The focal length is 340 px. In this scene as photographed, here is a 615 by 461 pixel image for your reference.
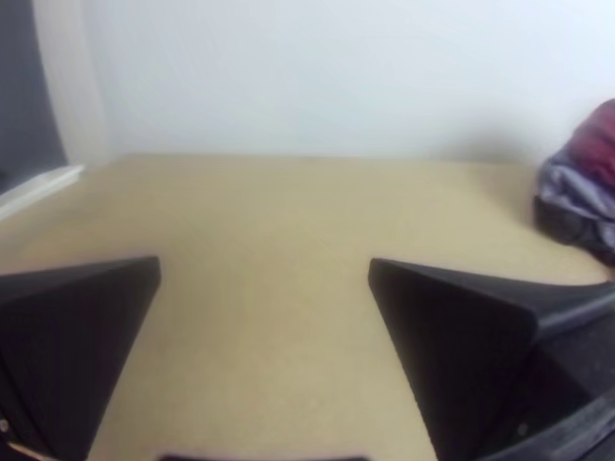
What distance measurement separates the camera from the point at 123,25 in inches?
31.84

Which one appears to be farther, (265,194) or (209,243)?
(265,194)

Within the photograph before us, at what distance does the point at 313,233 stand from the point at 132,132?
944 mm

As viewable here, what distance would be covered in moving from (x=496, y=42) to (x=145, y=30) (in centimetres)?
92.4

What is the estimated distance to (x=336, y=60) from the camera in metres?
0.638

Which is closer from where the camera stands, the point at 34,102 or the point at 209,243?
the point at 209,243

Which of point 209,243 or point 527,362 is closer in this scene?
point 527,362

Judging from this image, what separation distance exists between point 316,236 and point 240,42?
1.847 ft

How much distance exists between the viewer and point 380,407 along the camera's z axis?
19.9 cm

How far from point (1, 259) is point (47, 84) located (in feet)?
4.289

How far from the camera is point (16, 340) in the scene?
0.131 feet

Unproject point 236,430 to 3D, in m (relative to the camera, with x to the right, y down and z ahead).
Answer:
(-0.042, 0.135, 0.194)

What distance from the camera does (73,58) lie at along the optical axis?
99.6 cm

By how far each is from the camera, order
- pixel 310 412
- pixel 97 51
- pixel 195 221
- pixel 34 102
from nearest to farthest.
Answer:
pixel 310 412
pixel 195 221
pixel 97 51
pixel 34 102

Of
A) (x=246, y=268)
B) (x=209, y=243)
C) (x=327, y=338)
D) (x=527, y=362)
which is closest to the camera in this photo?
(x=527, y=362)

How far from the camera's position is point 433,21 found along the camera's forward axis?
515 millimetres

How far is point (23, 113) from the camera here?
45.45 inches

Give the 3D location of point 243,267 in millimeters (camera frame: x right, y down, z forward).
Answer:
(-68, 40, 362)

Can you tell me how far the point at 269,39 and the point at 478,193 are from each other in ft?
1.813

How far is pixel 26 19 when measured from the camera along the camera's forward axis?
96.4 centimetres

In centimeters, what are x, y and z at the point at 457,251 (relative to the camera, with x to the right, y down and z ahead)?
(15.6, 2.6, 32.9)

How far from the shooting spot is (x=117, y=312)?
0.249ft

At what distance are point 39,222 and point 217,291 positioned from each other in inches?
19.85
